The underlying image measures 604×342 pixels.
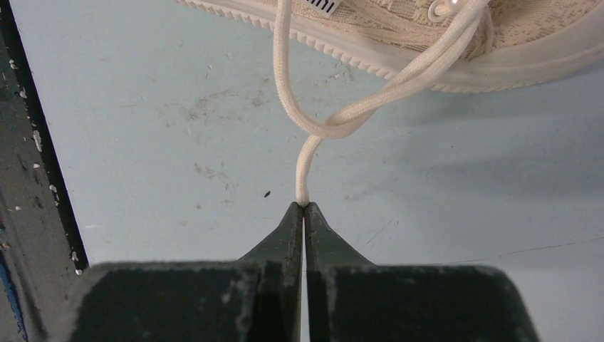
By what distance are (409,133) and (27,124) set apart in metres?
0.243

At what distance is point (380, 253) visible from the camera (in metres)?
0.207

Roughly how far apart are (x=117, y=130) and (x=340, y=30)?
0.155 m

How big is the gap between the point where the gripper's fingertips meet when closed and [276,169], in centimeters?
5.3

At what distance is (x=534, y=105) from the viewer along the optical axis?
0.567ft

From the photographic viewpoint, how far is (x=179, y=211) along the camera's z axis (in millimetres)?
210

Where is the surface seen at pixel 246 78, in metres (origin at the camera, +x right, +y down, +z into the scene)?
(-0.034, -0.055, 0.181)

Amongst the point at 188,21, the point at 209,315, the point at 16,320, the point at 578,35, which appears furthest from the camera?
the point at 16,320

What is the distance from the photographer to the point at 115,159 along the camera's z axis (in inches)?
7.96

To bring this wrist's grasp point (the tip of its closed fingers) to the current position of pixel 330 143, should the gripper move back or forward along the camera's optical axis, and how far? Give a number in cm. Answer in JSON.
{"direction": "forward", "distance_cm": 3.9}

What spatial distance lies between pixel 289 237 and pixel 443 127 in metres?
0.129

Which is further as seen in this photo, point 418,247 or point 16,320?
point 16,320

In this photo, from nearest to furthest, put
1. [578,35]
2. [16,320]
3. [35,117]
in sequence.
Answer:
[578,35] < [35,117] < [16,320]

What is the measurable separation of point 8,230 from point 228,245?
0.163 m

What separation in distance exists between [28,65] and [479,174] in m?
0.286

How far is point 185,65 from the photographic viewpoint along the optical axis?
181 mm

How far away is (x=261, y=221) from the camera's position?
0.680ft

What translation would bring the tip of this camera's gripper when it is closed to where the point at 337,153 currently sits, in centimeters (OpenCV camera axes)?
(2.1, -2.9, 4.0)

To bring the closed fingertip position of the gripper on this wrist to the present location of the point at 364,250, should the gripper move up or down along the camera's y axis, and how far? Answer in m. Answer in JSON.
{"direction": "down", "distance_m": 0.036}

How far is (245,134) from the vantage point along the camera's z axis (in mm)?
191

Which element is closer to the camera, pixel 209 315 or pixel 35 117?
pixel 209 315

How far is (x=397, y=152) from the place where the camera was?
0.612 ft

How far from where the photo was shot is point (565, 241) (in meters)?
0.195

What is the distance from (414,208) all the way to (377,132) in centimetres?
5.6

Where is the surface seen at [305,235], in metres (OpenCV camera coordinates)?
(0.000, 0.022, 0.104)

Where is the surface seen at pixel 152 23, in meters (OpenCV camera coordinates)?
(-0.088, -0.085, 0.176)

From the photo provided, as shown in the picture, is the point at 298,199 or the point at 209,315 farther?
the point at 298,199
